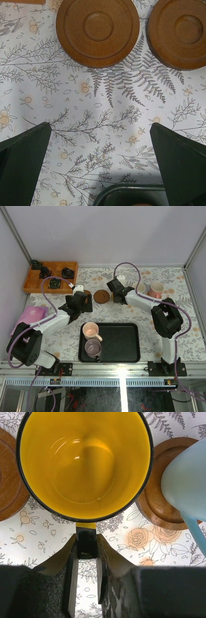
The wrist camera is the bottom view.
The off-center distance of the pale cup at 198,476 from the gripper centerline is 8.5 centimetres to the right.
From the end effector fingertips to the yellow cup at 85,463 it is 7.5 centimetres.
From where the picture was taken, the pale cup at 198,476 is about 12.7 centimetres away.
